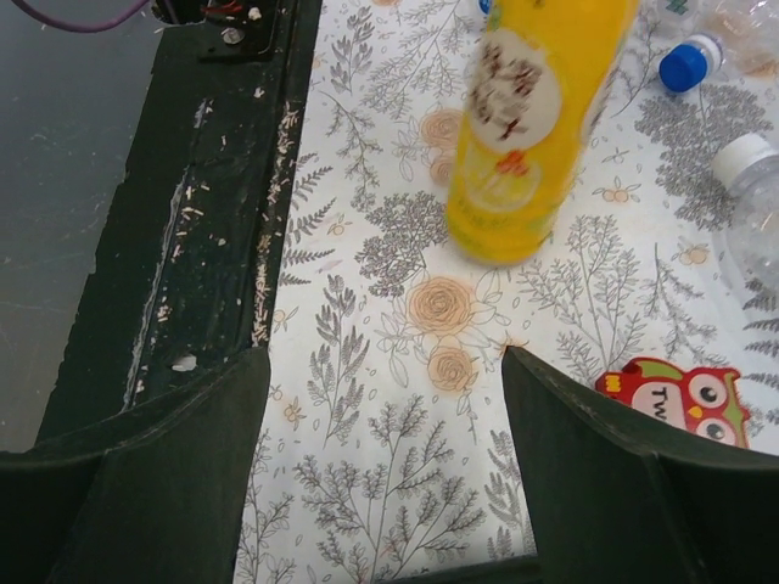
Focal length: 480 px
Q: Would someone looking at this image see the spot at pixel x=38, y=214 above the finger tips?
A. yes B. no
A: A
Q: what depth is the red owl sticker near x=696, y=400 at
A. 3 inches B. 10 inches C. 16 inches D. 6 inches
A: B
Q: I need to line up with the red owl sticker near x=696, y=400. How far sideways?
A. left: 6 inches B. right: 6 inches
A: B
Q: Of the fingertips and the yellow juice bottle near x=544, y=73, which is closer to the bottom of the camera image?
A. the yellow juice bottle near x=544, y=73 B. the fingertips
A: B
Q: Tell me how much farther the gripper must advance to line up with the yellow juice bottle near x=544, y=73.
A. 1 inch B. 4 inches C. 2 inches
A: B
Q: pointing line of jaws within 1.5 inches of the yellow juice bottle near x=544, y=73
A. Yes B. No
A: B
